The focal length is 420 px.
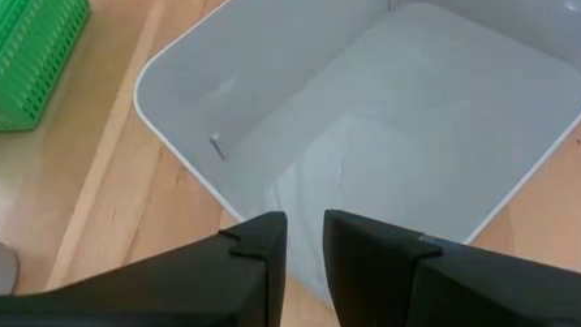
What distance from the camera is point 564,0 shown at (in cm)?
22.3

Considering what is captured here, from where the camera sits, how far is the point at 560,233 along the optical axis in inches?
7.74

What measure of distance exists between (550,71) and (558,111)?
1.10 inches

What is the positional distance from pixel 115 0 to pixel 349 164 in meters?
0.261

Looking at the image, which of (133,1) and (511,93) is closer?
(511,93)

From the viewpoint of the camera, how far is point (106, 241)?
23.4 cm

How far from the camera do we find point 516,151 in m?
0.221

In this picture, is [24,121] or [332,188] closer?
[332,188]

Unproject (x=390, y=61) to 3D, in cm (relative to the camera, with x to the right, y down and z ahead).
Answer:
(6.1, -6.3, 26.5)

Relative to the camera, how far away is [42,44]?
0.289m

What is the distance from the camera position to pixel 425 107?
0.244 m

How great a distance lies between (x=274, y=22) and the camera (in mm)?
220

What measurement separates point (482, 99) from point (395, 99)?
47 millimetres

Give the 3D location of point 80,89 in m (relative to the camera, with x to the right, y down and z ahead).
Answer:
(-0.157, -0.055, 0.304)

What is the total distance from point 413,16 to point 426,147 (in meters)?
0.103

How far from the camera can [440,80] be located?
251 millimetres

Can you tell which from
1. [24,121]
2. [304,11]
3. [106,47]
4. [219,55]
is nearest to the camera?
[219,55]

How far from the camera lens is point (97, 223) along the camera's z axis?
0.242m

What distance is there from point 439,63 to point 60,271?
252 mm

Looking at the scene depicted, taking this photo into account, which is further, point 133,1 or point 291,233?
point 133,1

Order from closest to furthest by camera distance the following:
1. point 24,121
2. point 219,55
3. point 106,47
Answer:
point 219,55
point 24,121
point 106,47

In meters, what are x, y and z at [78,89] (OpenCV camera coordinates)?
(-0.158, -0.055, 0.304)

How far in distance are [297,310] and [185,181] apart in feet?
0.327
